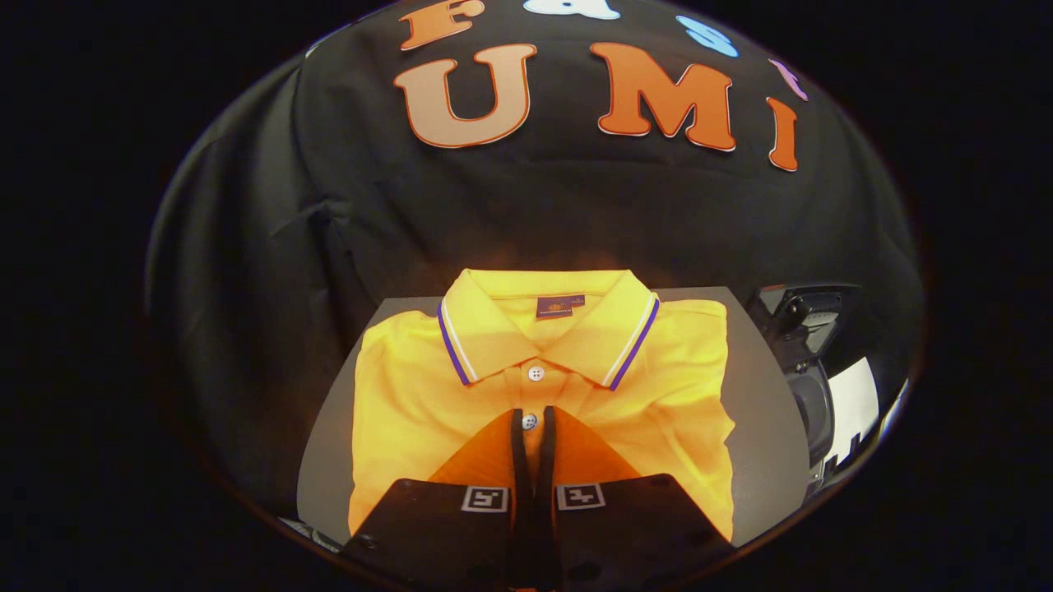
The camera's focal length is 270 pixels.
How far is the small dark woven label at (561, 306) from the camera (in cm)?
23.5
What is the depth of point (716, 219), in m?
0.576
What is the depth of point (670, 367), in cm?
16.2
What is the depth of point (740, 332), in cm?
18.9
